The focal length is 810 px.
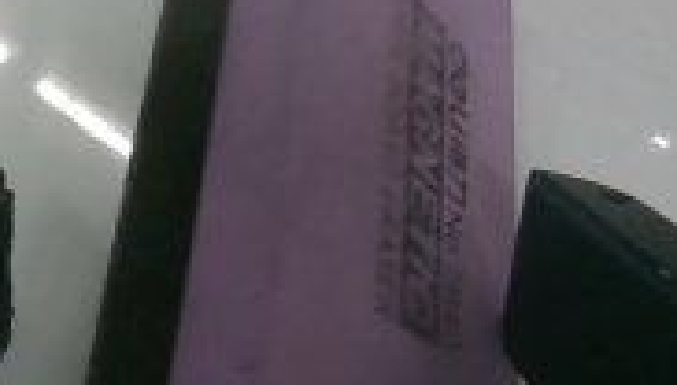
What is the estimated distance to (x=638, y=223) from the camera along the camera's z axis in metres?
0.087

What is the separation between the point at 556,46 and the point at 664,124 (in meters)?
0.024

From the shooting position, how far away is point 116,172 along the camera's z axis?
0.135m

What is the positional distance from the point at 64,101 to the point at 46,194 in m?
0.018

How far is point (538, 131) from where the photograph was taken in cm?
15.9

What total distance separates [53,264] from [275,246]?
61mm

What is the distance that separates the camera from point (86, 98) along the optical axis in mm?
140

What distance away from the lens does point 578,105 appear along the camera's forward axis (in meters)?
0.164

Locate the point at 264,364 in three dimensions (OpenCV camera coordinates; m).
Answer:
(-0.007, 0.016, 0.077)

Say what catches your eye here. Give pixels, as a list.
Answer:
- eraser [312, 223]

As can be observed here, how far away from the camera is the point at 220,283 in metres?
0.078

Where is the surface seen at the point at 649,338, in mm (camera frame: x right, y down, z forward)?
(27, 13, 78)

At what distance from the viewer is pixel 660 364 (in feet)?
0.252

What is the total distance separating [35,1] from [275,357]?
0.100 meters

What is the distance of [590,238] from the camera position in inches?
3.35
